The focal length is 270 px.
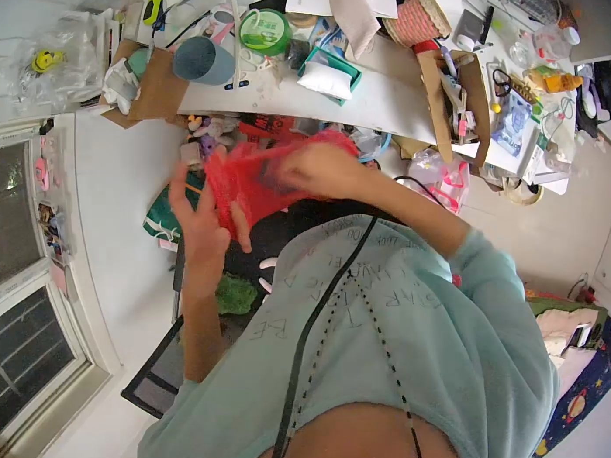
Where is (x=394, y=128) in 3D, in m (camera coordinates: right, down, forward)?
(0.183, -0.202, 0.496)

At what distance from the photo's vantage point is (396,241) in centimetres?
40.9

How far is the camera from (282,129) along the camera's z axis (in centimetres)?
100.3

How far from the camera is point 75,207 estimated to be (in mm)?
598

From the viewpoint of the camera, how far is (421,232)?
322 mm

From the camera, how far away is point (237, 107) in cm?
52.4

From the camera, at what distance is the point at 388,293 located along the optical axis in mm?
244

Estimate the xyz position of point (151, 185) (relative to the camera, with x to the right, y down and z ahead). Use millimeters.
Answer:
(-580, -171, 890)

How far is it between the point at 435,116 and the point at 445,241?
0.20 m

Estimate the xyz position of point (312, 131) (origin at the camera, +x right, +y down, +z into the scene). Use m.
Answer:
(0.030, -0.362, 0.950)

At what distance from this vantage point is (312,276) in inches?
12.69

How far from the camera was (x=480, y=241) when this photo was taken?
288 mm

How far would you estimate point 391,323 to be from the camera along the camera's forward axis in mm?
211
